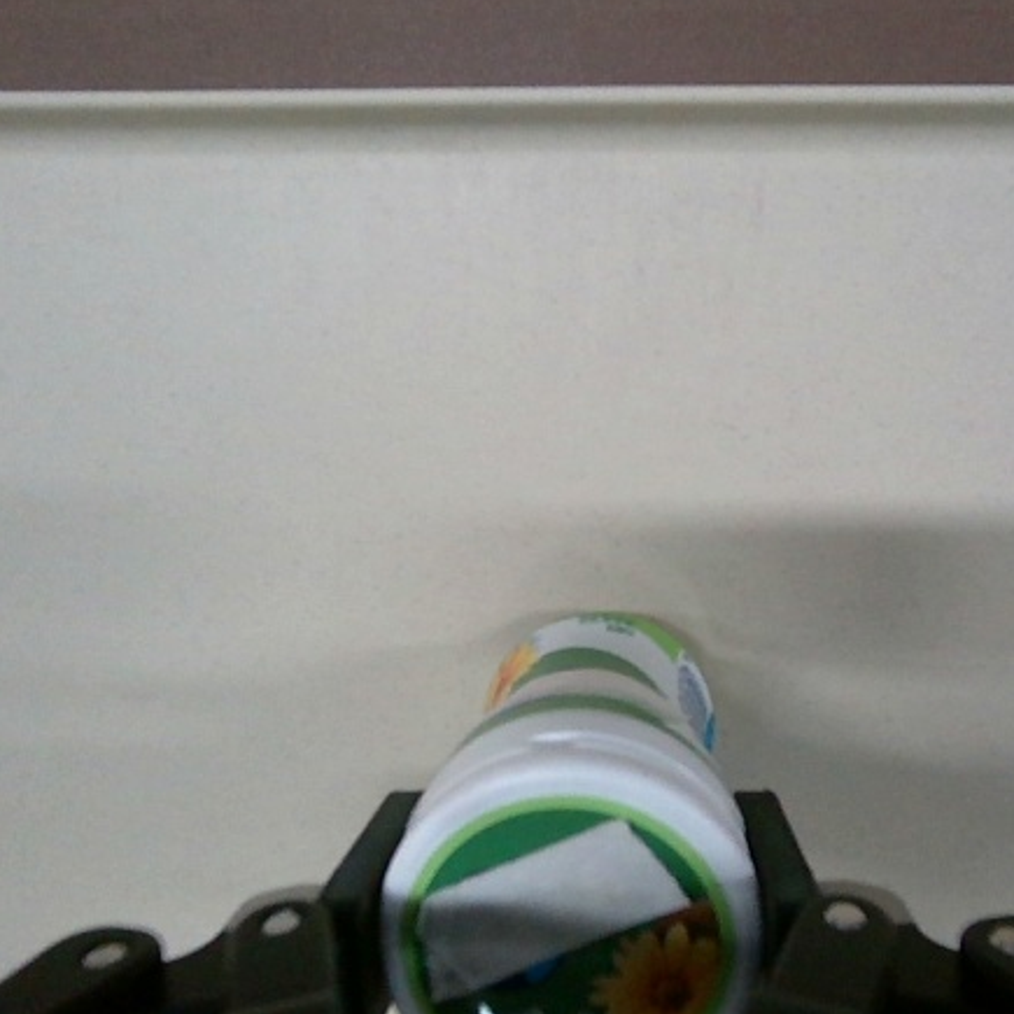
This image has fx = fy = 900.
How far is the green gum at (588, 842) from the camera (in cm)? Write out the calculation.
True size ~ 4.7 cm
Endpoints: (399, 842), (747, 842)
Apparent size = 747 - 399 = 348 px
Depth = focal length * true size / apparent size = 900 * 4.7 / 348 = 12.2 cm
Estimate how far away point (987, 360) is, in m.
0.196
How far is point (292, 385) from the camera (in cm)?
20.7
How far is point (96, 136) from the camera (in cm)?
20.1
